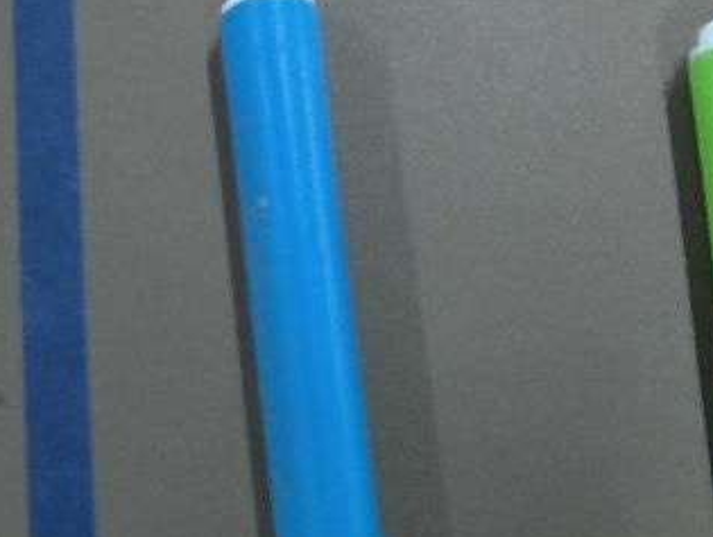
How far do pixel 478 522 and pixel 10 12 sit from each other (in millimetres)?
112

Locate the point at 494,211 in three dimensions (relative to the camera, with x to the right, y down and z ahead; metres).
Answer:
(0.022, -0.009, 0.171)

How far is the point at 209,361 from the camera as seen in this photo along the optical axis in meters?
0.164

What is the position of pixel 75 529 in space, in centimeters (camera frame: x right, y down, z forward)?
(-4.3, 4.0, 15.8)

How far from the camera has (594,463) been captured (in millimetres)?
166

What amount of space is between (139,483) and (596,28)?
0.105 metres

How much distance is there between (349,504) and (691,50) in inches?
3.72

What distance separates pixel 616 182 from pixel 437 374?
1.70 inches

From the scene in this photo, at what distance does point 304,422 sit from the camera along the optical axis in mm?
150

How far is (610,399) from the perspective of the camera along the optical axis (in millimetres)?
168

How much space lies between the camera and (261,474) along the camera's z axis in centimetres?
16.2

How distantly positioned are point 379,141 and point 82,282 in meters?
0.053

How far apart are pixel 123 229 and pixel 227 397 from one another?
3.2cm

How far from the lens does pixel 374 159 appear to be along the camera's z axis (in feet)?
0.561

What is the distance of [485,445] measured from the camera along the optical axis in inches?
6.50

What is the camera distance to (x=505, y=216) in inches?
6.74

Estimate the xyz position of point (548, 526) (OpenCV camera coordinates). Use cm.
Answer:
(2.9, 3.9, 16.4)

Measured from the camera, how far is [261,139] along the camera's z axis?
0.156 metres

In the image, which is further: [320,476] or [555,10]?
[555,10]

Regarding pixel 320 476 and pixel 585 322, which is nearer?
pixel 320 476
